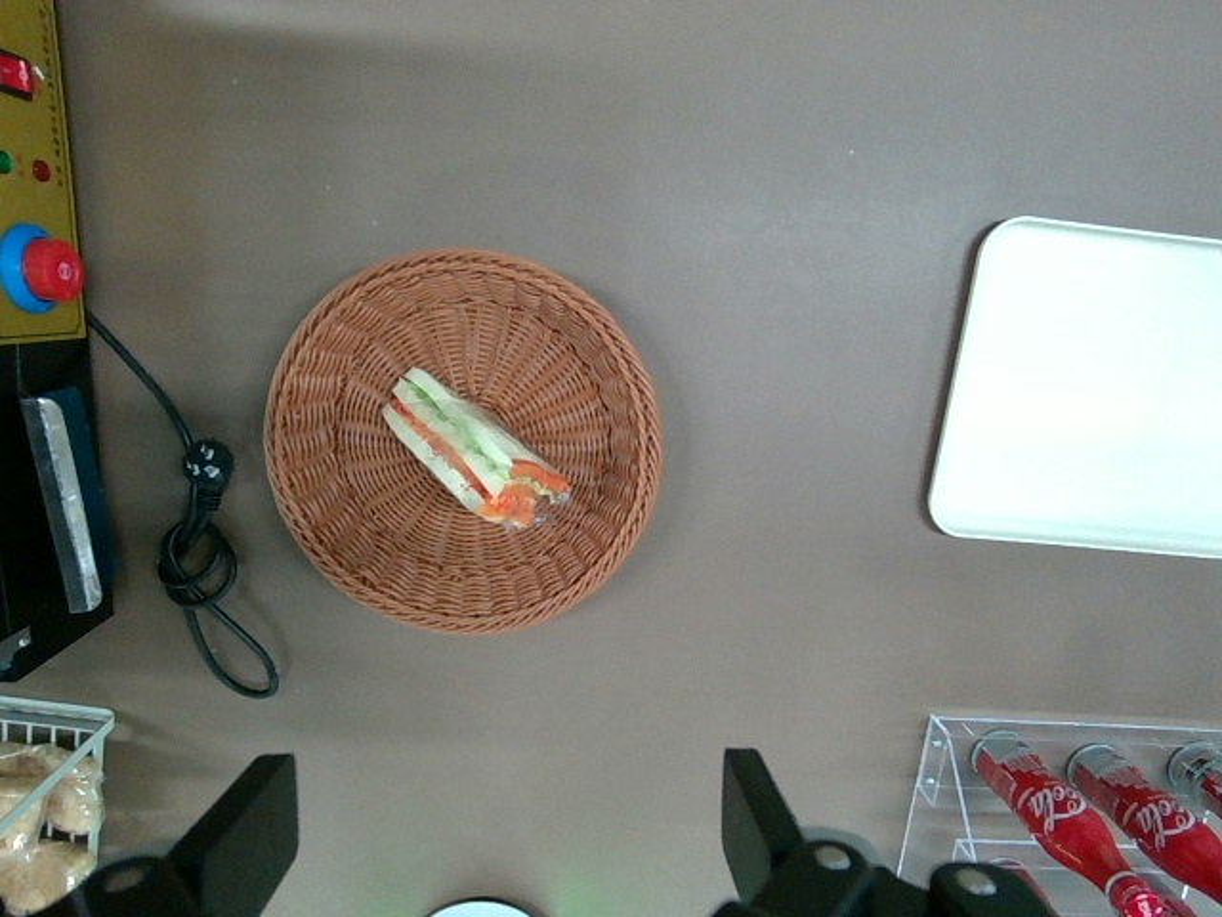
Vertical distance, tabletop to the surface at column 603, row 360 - 3 cm.
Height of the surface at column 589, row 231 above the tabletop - 0 cm.
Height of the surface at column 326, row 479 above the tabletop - 2 cm.
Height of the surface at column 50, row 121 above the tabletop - 4 cm.
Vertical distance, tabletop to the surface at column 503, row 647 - 0 cm.
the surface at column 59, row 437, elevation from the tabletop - 8 cm.
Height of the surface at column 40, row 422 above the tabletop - 9 cm.
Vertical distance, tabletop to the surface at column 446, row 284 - 4 cm.
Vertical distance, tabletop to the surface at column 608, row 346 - 5 cm.
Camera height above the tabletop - 60 cm.
